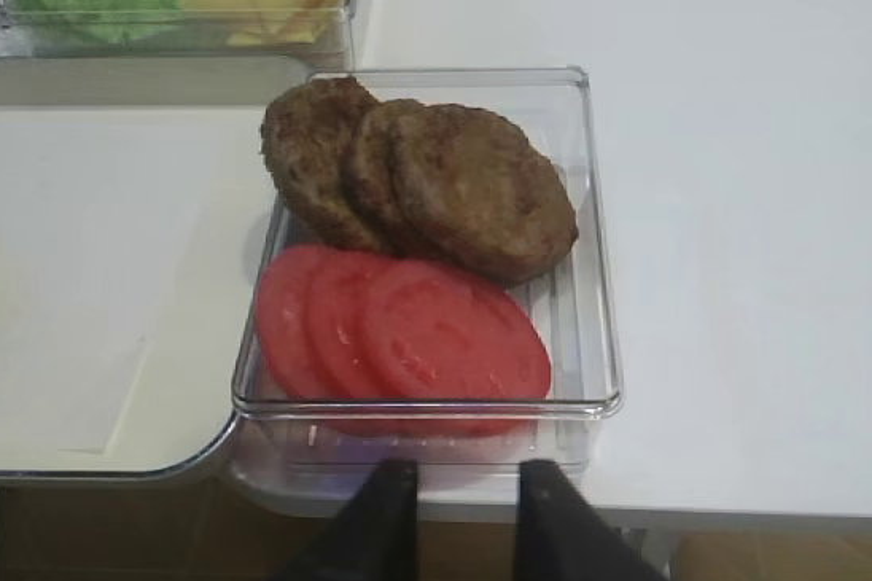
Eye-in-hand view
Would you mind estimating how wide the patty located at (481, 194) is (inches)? Approximately 3.5 in
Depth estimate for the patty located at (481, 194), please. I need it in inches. Approximately 12.6 in
